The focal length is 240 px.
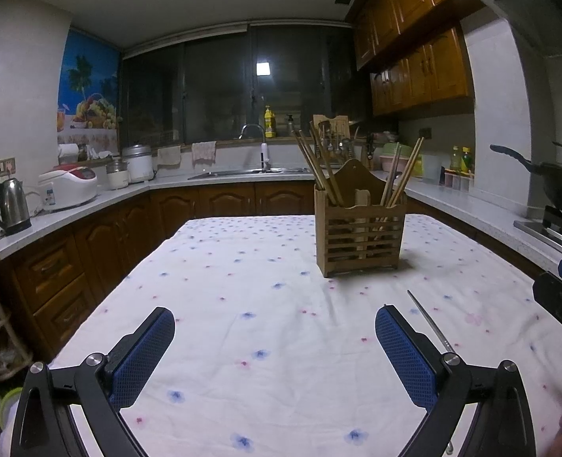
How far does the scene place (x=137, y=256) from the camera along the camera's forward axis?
1275 millimetres

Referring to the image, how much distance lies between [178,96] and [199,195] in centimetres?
120.5

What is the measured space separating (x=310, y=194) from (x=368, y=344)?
125.5 centimetres

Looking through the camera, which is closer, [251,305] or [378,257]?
[251,305]

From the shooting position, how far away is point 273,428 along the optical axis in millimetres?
145

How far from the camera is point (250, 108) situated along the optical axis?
1.93 metres

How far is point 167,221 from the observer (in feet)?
4.86

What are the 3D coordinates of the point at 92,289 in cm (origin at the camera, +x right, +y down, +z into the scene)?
(-86.4, 27.0, 84.9)

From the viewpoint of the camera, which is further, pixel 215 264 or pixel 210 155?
pixel 210 155

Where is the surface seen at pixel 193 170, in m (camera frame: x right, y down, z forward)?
(-0.726, -0.488, 1.910)

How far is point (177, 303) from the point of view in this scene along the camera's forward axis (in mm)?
310

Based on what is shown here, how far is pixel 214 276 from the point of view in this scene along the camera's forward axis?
391 mm

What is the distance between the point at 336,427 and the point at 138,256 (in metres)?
1.47

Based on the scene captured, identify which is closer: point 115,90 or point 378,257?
point 378,257

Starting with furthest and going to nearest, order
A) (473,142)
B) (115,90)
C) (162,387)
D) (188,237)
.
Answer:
(115,90)
(473,142)
(188,237)
(162,387)

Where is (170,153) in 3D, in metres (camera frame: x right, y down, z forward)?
(-0.934, -0.641, 1.858)

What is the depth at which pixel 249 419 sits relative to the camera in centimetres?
15.2

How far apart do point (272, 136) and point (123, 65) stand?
1.79 meters

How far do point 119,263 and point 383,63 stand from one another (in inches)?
86.77

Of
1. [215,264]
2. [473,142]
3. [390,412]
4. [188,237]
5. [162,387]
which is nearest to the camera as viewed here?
[390,412]

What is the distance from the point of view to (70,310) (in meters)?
0.68

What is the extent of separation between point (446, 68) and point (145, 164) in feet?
6.69

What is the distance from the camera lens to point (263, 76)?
6.121ft
